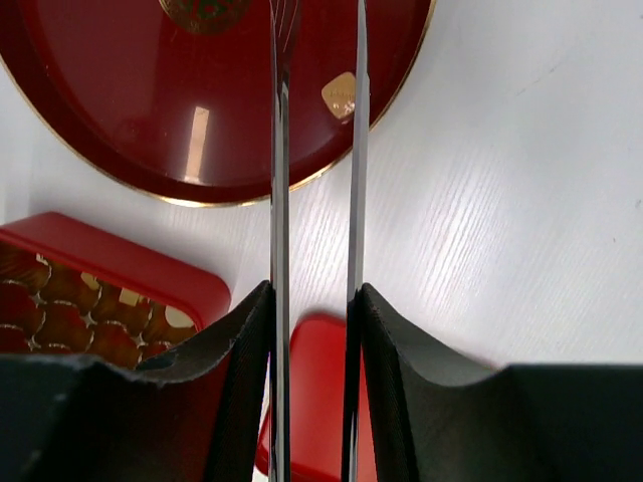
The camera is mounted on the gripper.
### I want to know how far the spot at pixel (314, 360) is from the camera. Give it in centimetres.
33.6cm.

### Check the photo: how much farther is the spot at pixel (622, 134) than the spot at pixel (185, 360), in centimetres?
17.8cm.

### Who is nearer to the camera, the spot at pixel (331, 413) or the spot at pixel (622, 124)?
The spot at pixel (622, 124).

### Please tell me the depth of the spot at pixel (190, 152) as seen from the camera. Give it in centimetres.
29.2cm.

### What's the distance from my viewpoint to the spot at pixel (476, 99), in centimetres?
26.0cm.

